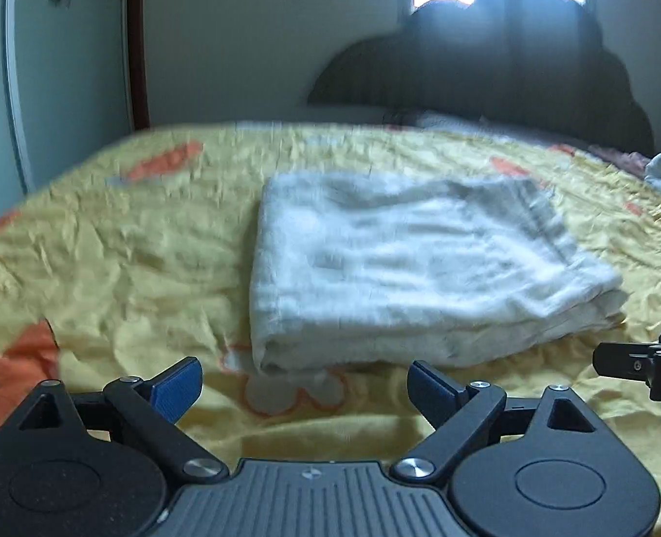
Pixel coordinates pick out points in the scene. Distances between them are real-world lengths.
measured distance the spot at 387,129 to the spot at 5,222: 76.2 centimeters
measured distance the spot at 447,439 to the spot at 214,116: 166.0 centimeters
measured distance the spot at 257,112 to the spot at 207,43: 40.0 centimeters
